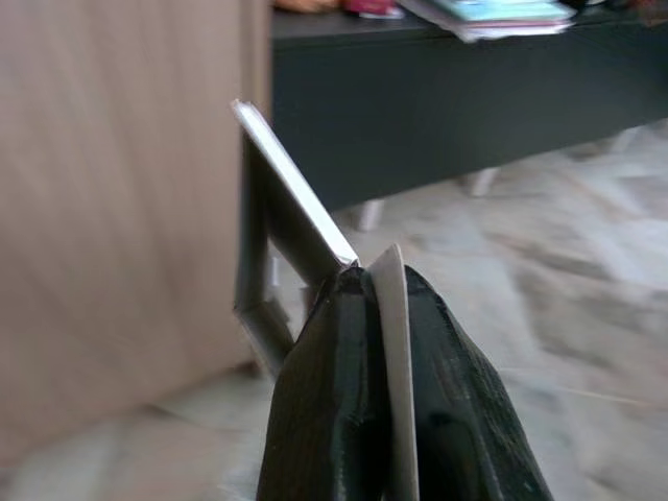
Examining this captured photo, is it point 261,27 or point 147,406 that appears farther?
point 147,406

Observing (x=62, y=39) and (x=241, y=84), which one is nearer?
(x=62, y=39)

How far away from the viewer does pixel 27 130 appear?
11.96 inches

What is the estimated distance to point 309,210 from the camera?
0.098 metres

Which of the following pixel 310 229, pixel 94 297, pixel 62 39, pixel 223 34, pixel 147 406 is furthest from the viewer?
pixel 147 406

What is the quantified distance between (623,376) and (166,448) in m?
0.973

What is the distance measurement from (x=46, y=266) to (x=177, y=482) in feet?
1.758

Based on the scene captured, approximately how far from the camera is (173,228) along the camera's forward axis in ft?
1.439

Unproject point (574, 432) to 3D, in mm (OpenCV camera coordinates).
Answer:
(477, 367, 842)

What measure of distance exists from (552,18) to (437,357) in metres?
0.816

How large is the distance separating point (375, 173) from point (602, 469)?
0.719m

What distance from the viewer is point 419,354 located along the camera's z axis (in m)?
0.063

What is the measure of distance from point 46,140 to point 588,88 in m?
1.036

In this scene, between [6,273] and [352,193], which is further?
[352,193]

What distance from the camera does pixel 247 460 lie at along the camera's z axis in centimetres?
77.4

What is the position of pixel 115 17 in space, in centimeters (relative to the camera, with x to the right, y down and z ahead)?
(-14.7, -15.4, 27.9)

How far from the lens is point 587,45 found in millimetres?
827

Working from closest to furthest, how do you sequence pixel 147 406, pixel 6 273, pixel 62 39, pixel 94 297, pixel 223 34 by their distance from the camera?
1. pixel 62 39
2. pixel 223 34
3. pixel 6 273
4. pixel 94 297
5. pixel 147 406

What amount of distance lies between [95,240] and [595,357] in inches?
40.32

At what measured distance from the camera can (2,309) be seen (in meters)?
0.407

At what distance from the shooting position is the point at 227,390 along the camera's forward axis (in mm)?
832

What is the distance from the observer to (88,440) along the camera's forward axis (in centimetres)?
77.5

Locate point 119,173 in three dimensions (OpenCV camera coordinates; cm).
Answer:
(-18.7, -6.5, 36.4)
